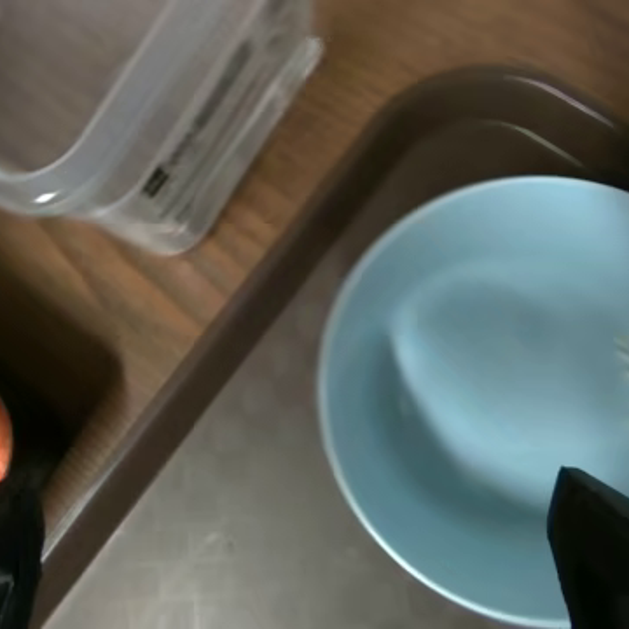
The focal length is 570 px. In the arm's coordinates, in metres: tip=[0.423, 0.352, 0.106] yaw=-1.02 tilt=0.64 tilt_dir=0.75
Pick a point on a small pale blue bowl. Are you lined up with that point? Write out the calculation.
Small pale blue bowl: at (528, 226)
Going straight down, the gripper lands at: (335, 483)
Gap right in the picture ~ 0.060 m
Gap up in the picture ~ 0.078 m
Picture right, in the arm's axes = (cos(yaw), sin(yaw)) = (cos(-1.02), sin(-1.02)) = (0.523, -0.852)
Picture up, in the arm's axes = (-sin(yaw), cos(yaw)) = (0.852, 0.523)
Move = gap right * picture right + gap up * picture up = 0.060 * (0.523, -0.852) + 0.078 * (0.852, 0.523) = (0.098, -0.010) m
Target = tip + move = (0.423, 0.352) + (0.098, -0.010) = (0.521, 0.342) m
Distance to move = sqrt(0.098**2 + (-0.010)**2) = 0.099 m
Lined up (within 0.02 m)? 0.099 >= 0.02, so no
